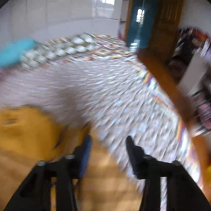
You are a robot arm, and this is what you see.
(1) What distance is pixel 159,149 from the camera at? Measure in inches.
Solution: Roughly 7.0 inches
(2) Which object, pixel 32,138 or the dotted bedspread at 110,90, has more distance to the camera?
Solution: The dotted bedspread at 110,90
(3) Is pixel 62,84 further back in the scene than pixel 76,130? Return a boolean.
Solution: True
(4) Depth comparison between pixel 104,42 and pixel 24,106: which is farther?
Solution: Pixel 104,42
